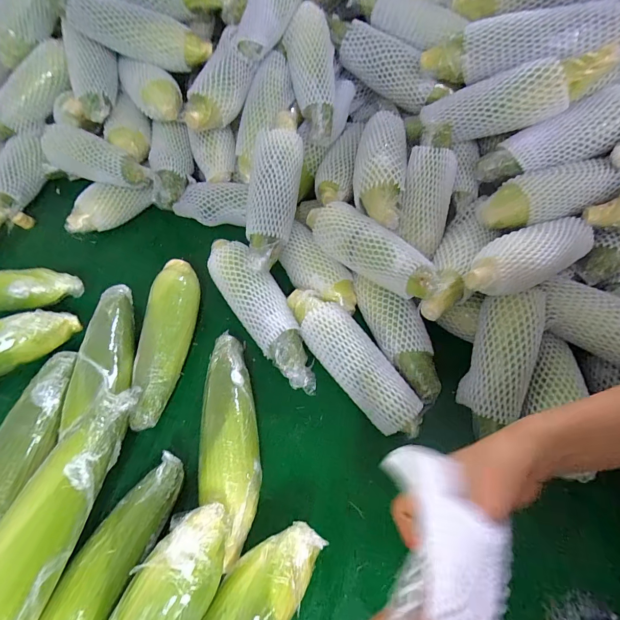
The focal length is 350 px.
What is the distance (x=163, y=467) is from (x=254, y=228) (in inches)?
12.63

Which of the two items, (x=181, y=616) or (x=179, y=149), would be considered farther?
(x=179, y=149)

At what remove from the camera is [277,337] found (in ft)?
1.517

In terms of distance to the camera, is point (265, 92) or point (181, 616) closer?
point (181, 616)

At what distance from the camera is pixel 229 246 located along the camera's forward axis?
534 millimetres

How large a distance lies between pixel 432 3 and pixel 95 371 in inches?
29.50

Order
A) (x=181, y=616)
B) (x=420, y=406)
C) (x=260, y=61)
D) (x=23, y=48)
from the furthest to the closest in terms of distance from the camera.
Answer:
(x=23, y=48) → (x=260, y=61) → (x=420, y=406) → (x=181, y=616)

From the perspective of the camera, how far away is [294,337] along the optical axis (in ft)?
1.553

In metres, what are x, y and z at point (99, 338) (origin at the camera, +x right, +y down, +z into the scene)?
(-0.264, 0.036, 0.444)

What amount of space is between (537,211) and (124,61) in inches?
27.22

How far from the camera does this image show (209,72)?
1.786 feet

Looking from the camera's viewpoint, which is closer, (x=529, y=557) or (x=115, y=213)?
(x=529, y=557)

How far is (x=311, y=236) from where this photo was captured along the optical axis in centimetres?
53.8

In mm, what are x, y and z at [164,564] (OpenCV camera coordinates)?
(-118, 207, 287)

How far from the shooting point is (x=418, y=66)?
554 millimetres

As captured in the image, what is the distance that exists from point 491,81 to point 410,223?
22.6cm

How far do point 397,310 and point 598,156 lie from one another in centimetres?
33.9

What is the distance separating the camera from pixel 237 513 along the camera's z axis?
34.7cm

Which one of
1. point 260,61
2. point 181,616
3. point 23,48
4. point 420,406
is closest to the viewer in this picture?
point 181,616

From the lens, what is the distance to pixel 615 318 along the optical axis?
16.88 inches

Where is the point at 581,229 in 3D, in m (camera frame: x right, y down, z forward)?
(0.345, -0.102, 0.448)

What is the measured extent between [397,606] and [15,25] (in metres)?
0.949

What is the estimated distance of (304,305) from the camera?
487mm
